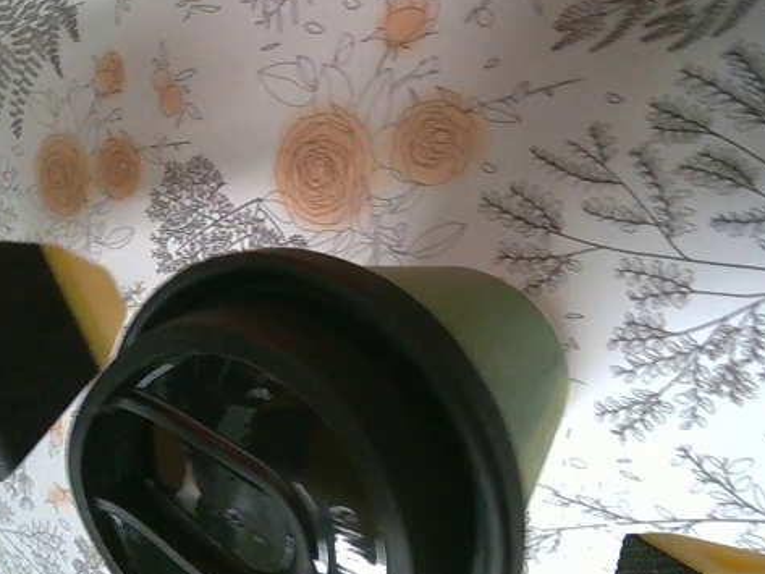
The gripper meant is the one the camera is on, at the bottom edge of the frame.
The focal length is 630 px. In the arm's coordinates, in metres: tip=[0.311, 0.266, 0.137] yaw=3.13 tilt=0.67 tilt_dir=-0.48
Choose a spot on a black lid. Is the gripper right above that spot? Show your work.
Black lid: at (296, 506)
Going straight down, the gripper lands at: (318, 558)
Error right in the image ≈ -0.003 m
Error up in the image ≈ 0.008 m
Image right, in the arm's axes = (cos(yaw), sin(yaw)) = (cos(3.13), sin(3.13)) = (-1.000, 0.012)
Image up, in the arm's axes = (-sin(yaw), cos(yaw)) = (-0.012, -1.000)
Move = error right × image right + error up × image up = -0.003 × (-1.000, 0.012) + 0.008 × (-0.012, -1.000) = (0.003, -0.008) m
Goal = tip + move = (0.311, 0.266) + (0.003, -0.008) = (0.314, 0.258) m
Length of the move = √(0.003² + (-0.008)²) = 0.009 m
Lined up (within 0.02 m)? 0.009 < 0.02, so yes
